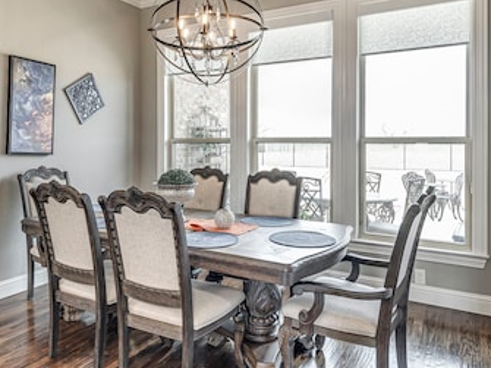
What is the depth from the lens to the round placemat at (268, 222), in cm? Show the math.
Opposite edges: (240, 220), (295, 222)
Physical size across the view ~ 37.9 cm
Apparent size = sqrt((295 - 240)**2 + (222 - 220)**2) = 55 px
Focal length ~ 450 px
Depth = focal length * physical size / apparent size = 450 * 37.9 / 55 = 310.1 cm
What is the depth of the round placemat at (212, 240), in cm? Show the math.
Opposite edges: (186, 240), (238, 240)
Physical size across the view ~ 28.9 cm
Apparent size = 238 - 186 = 52 px
Depth = focal length * physical size / apparent size = 450 * 28.9 / 52 = 250.1 cm
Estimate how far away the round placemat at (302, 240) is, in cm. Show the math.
Opposite edges: (269, 238), (335, 239)
Physical size across the view ~ 37.1 cm
Apparent size = sqrt((335 - 269)**2 + (239 - 238)**2) = 66 px
Depth = focal length * physical size / apparent size = 450 * 37.1 / 66 = 253.0 cm
